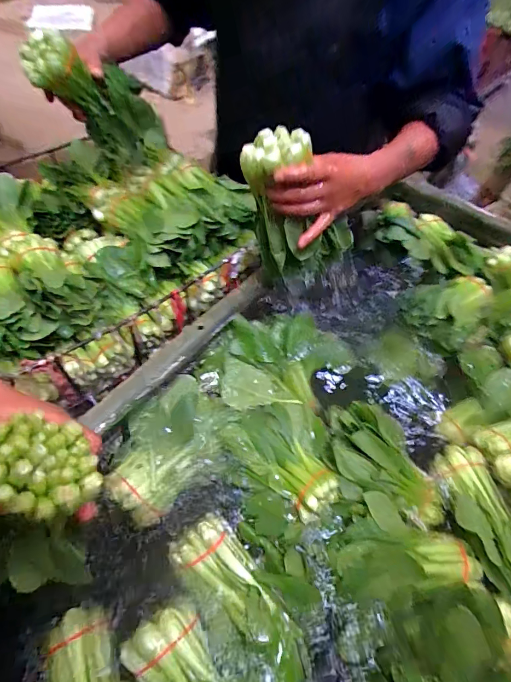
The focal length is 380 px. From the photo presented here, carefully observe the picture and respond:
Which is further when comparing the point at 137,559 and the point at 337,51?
the point at 337,51

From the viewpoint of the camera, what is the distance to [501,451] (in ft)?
1.907

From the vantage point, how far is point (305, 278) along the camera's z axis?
67.3cm

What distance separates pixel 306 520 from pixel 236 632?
152 millimetres

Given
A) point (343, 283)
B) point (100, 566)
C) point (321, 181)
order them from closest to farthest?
point (100, 566) → point (321, 181) → point (343, 283)

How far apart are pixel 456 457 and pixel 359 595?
0.263 m

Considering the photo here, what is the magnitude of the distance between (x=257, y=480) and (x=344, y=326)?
1.074 ft

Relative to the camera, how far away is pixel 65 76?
0.583m

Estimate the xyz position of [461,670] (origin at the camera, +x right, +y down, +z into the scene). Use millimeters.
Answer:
(230, 367, 424)

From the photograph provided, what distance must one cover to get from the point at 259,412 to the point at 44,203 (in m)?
0.677

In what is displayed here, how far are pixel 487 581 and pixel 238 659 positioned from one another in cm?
33.4

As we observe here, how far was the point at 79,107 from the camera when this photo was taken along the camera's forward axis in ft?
2.082

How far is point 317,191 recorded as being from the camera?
0.551 metres

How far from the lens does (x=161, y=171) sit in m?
0.868

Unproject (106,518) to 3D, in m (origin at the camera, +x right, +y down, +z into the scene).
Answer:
(-0.195, 0.233, 0.500)

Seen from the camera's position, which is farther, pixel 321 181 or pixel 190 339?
pixel 190 339

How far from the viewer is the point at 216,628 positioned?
1.471 feet

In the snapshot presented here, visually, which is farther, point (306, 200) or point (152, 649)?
point (306, 200)

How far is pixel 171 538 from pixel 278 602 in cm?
15.3

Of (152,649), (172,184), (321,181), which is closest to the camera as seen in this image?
(152,649)

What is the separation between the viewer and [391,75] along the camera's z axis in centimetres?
74.2

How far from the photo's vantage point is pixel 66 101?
2.055ft

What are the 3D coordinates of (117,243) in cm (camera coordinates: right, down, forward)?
(-29.5, -20.9, 81.4)
